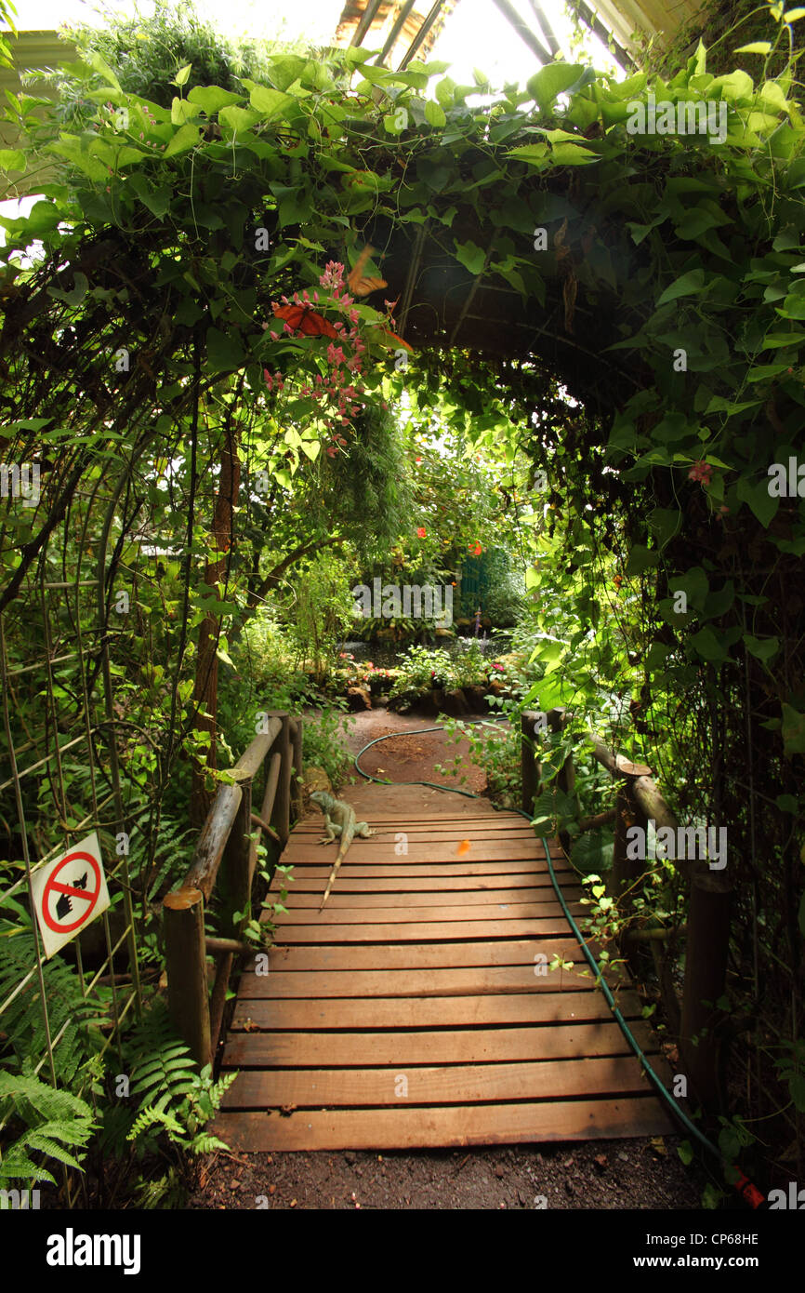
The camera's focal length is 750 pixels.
| farther of the wooden bridge at pixel (429, 997) and the tree trunk at pixel (214, 625) | the tree trunk |
| the wooden bridge at pixel (429, 997) width across | 1.34m |
| the wooden plank at pixel (442, 1126) longest visible dimension | 1.26m |
| 3D distance between the wooden plank at pixel (442, 1126) and the wooden bridge at pixel (429, 997) | 0.47m |
| the wooden plank at pixel (442, 1126) grip opening | 0.10m |
